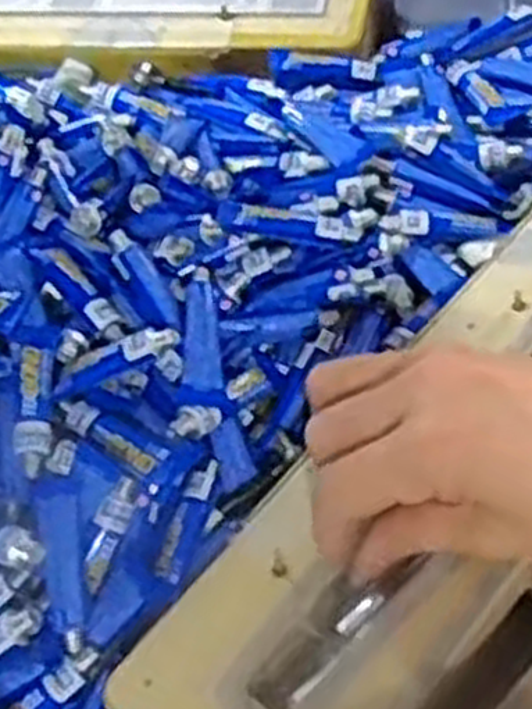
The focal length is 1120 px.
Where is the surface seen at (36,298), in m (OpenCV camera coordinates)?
(-0.091, -0.023, 0.453)

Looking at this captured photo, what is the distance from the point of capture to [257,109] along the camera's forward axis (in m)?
0.521

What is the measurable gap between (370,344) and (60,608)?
0.158 meters

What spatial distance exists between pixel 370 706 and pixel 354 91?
28.6 cm

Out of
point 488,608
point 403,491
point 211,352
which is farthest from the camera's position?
point 211,352

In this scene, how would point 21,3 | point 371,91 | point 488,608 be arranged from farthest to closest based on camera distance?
1. point 21,3
2. point 371,91
3. point 488,608

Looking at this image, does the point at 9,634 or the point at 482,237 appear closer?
the point at 9,634

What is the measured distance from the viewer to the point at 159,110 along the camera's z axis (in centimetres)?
54.8

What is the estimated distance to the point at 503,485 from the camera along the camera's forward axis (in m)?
0.333

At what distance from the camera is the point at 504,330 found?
434mm

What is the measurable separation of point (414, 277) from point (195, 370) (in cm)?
10.8

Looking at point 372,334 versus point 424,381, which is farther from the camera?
point 372,334

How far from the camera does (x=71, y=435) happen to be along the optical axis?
0.436 m

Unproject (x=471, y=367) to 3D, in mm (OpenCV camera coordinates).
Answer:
(64, 4, 346)

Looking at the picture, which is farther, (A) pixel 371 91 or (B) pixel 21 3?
(B) pixel 21 3

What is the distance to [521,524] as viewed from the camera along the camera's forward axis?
340mm

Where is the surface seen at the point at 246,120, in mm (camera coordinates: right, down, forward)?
(-9, -109, 514)

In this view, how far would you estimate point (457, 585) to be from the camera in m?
0.381

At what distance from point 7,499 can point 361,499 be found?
0.148 metres

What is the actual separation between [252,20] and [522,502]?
31.4 centimetres

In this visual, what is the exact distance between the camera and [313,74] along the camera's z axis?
0.528m

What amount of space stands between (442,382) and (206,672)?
12.9 centimetres

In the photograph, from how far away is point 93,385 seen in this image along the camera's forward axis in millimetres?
440
